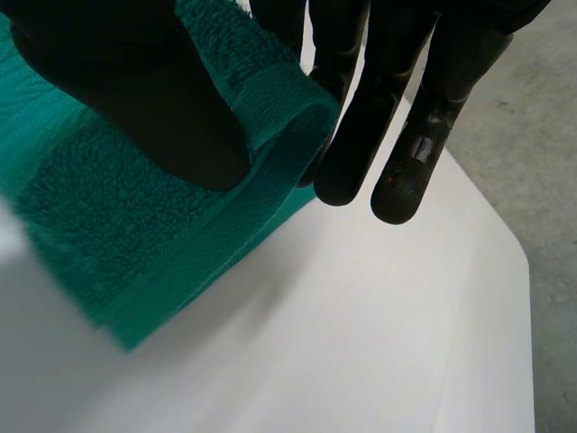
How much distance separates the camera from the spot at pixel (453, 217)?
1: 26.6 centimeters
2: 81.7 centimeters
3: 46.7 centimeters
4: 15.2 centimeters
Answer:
3
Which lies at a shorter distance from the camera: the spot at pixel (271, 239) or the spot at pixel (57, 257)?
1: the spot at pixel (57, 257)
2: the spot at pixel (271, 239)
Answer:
1
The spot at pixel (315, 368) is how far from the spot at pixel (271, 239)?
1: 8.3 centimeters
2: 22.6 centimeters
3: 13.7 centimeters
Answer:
1
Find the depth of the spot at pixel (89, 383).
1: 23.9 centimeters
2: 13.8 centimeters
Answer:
2
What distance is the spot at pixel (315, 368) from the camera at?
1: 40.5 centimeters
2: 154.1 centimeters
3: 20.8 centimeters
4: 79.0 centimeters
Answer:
3
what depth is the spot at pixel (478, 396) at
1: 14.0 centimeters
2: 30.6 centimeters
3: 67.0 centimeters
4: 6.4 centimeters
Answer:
2
